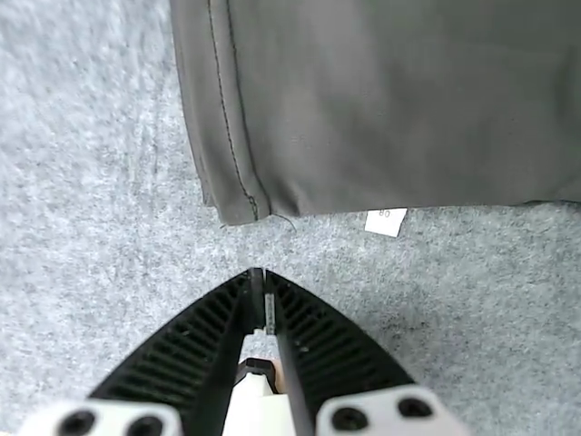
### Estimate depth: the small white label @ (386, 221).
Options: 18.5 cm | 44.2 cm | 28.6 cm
18.5 cm

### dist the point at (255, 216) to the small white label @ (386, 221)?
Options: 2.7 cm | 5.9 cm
5.9 cm

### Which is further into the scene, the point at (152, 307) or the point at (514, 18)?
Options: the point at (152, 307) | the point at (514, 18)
the point at (152, 307)

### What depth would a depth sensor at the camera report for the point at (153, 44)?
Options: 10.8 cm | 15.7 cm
15.7 cm

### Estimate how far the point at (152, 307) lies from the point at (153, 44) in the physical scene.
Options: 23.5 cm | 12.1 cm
12.1 cm

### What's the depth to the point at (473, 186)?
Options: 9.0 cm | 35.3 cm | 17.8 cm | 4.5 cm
17.8 cm

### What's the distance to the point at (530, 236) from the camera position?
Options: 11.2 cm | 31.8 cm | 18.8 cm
18.8 cm

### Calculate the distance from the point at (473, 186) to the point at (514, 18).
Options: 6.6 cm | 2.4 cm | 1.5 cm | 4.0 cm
6.6 cm

